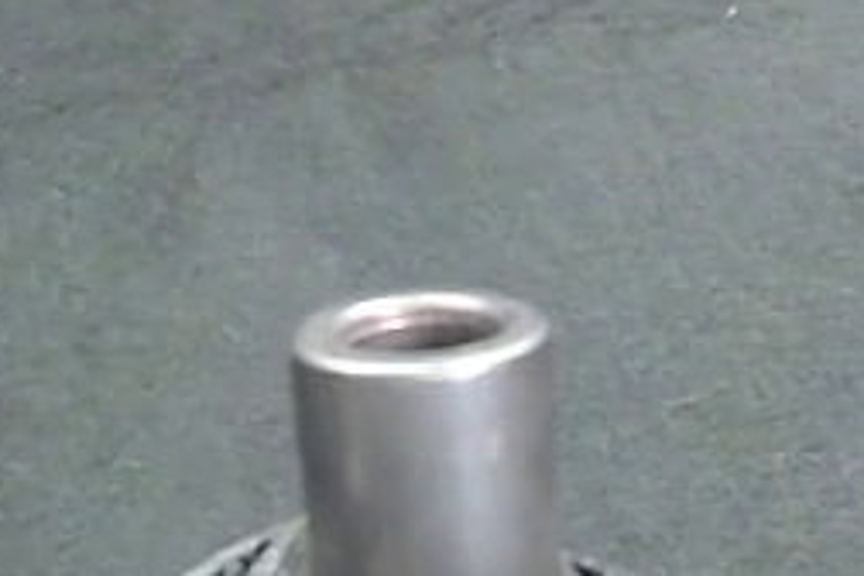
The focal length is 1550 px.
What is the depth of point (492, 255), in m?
0.248
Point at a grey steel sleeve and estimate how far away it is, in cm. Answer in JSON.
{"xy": [420, 516], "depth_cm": 11.0}
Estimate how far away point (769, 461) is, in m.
0.241
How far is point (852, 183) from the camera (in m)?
0.268
